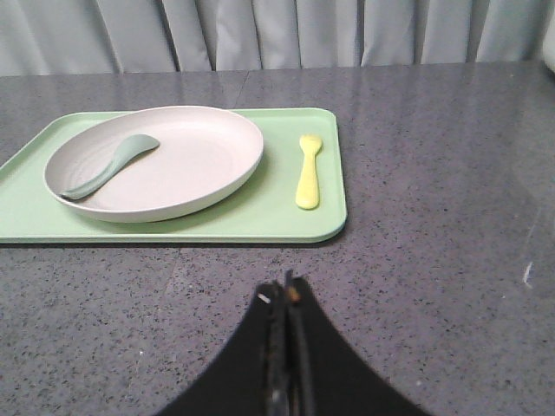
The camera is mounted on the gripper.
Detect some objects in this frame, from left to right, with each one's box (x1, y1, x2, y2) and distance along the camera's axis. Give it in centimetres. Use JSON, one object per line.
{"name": "green tray", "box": [0, 108, 347, 244], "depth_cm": 40.7}
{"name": "white oval plate", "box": [44, 106, 264, 223], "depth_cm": 50.3}
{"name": "green plastic spoon", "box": [60, 134, 160, 200], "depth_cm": 49.5}
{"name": "yellow plastic spoon", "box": [296, 134, 323, 210], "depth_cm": 41.1}

